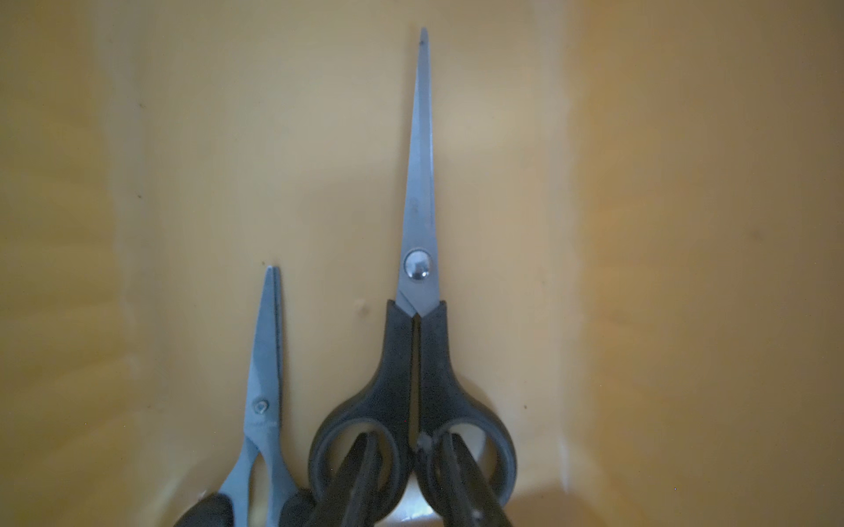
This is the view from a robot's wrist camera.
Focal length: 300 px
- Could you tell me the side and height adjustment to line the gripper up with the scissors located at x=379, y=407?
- Lining the jaws up with the scissors located at x=379, y=407 requires a translation of 1.1 centimetres left and 1.3 centimetres up.
